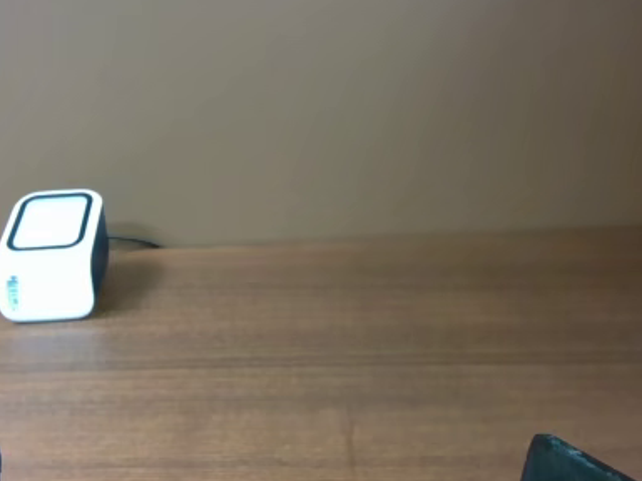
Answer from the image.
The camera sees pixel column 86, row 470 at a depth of 12.5 inches.
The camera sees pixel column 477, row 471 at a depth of 13.1 inches.
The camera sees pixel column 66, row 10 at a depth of 20.3 inches.
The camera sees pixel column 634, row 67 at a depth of 24.5 inches.
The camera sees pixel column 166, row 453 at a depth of 13.2 inches.
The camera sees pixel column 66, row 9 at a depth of 20.3 inches.
